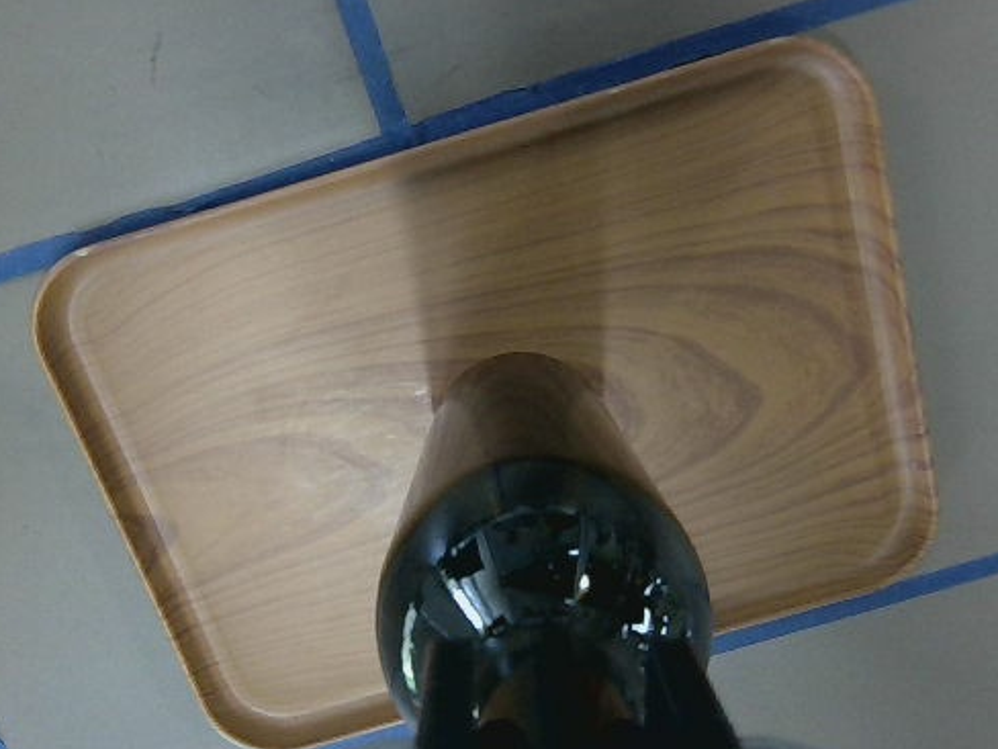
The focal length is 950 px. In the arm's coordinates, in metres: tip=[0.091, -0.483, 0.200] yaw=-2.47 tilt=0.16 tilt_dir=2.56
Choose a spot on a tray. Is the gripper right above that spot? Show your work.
Tray: at (677, 232)
Spot straight below the gripper: (553, 670)
Offset right in the picture ≈ 0.068 m
Offset up in the picture ≈ 0.049 m
Picture right, in the arm's axes = (cos(yaw), sin(yaw)) = (cos(-2.47), sin(-2.47)) = (-0.783, -0.622)
Picture up, in the arm's axes = (-sin(yaw), cos(yaw)) = (0.622, -0.783)
Move = offset right * picture right + offset up * picture up = 0.068 * (-0.783, -0.622) + 0.049 * (0.622, -0.783) = (-0.023, -0.081) m
Target = tip + move = (0.091, -0.483) + (-0.023, -0.081) = (0.068, -0.564) m
Length of the move = sqrt((-0.023)^2 + (-0.081)^2) = 0.084 m
Lined up (within 0.02 m)? 0.084 >= 0.02, so no
